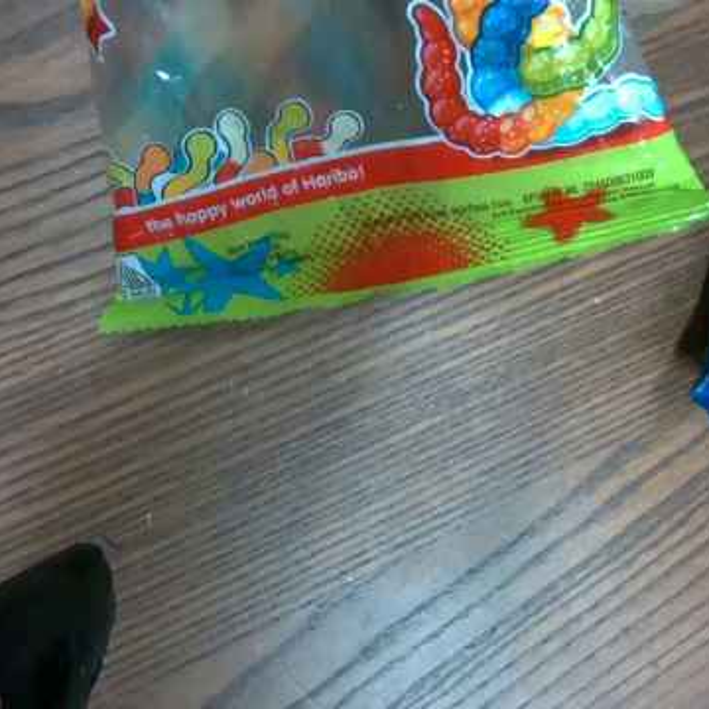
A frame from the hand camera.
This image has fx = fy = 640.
- Would a small pan to the right move the barcode closer to the edge of the picture?
- yes
- If this image were displayed normally, would the barcode show up on the left or right half?
- left
